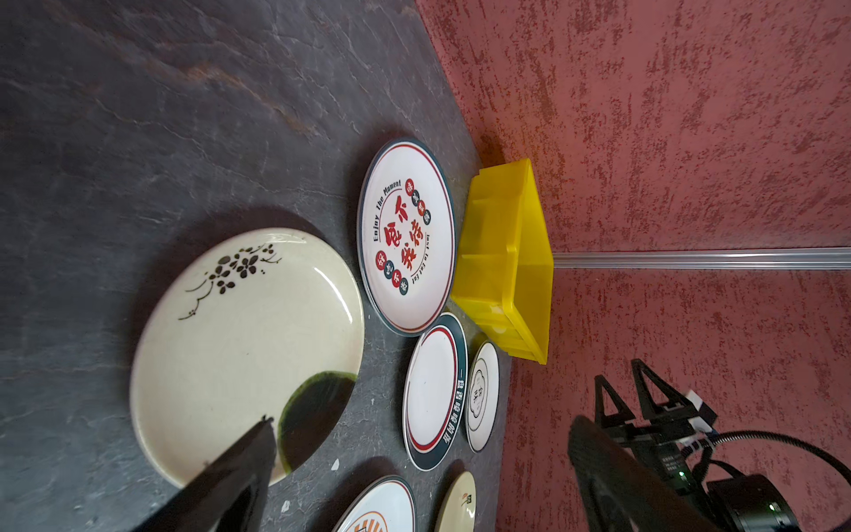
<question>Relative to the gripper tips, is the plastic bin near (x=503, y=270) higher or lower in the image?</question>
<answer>higher</answer>
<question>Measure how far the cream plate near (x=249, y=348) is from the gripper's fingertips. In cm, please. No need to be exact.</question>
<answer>approximately 15 cm</answer>
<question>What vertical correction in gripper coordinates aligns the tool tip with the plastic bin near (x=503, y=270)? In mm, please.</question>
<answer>down 108 mm</answer>
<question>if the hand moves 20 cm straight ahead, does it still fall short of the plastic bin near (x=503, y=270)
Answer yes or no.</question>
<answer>yes</answer>
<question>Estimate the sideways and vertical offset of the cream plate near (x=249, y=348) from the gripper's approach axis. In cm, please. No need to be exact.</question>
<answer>left 11 cm, down 4 cm</answer>
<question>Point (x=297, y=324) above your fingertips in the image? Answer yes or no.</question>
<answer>yes</answer>
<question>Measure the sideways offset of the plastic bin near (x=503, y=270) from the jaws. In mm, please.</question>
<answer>right 119 mm</answer>
